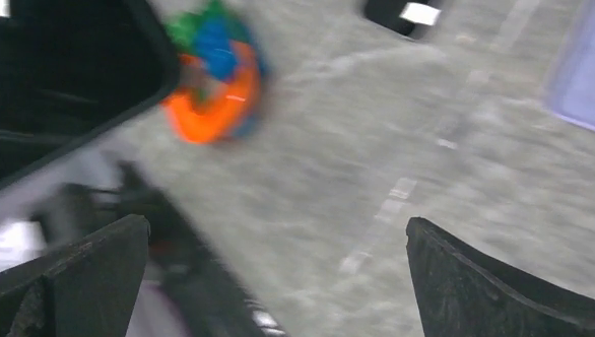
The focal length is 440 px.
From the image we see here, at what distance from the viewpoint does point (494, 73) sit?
32.6 cm

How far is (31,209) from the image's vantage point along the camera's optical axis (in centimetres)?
47.4

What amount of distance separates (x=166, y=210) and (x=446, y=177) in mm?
364

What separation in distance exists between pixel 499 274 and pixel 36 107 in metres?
0.175

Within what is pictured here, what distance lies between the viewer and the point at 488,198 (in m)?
0.331

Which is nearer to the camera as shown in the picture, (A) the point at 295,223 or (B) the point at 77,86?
(B) the point at 77,86

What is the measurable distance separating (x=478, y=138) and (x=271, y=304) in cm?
26.9

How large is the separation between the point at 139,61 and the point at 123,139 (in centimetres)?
51.6

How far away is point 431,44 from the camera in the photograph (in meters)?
0.355

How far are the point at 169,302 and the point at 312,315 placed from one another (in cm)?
23.2

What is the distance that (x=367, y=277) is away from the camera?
39.6 cm

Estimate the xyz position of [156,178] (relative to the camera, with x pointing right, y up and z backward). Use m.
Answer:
(-0.189, -0.013, -0.589)

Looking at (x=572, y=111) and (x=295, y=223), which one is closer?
(x=572, y=111)

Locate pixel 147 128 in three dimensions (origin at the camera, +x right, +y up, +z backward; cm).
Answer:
(-20.5, 5.5, -60.0)

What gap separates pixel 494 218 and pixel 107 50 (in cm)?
28.6

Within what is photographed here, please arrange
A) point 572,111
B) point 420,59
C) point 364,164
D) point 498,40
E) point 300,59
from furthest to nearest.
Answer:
point 300,59 → point 364,164 → point 420,59 → point 498,40 → point 572,111

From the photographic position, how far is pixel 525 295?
80mm

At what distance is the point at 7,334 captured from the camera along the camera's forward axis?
75 mm

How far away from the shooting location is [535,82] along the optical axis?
310 millimetres

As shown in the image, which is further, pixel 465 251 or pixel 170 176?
pixel 170 176

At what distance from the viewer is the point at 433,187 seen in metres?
0.357

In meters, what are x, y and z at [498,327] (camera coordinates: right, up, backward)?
(0.037, -0.030, -0.082)

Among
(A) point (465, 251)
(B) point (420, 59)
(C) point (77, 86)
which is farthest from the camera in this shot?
(B) point (420, 59)
